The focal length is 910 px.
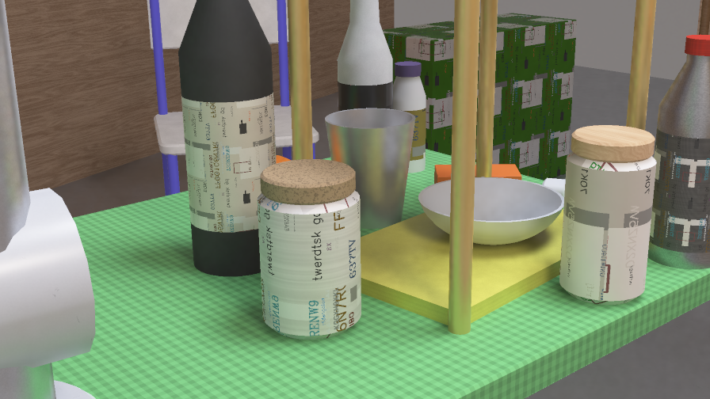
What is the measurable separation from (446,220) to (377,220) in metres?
0.118

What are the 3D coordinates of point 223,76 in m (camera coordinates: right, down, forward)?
(-0.103, -0.097, 0.718)

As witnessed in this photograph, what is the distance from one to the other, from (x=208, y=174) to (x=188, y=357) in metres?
0.171

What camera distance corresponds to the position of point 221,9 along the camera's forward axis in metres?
0.717

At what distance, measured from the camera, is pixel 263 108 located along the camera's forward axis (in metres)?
0.743

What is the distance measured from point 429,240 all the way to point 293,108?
0.586 feet

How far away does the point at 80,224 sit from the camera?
2.963ft

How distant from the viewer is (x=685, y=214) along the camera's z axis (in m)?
0.760

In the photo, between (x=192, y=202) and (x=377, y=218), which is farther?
(x=377, y=218)

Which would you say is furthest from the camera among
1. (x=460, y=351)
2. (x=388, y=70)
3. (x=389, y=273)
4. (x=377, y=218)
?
(x=388, y=70)

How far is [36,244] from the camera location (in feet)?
1.451

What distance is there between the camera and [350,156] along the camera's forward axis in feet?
2.797

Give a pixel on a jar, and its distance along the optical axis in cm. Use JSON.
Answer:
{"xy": [310, 248], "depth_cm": 63.0}

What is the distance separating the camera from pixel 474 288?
27.86 inches

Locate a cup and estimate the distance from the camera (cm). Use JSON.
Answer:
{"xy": [374, 158], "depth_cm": 84.8}

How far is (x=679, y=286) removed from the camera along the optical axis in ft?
2.436

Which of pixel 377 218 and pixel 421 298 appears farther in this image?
pixel 377 218

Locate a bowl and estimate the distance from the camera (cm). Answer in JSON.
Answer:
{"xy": [498, 207], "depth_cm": 86.1}

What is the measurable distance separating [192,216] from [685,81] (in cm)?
42.3

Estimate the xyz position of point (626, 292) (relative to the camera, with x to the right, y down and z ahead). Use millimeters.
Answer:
(208, 71, 700)
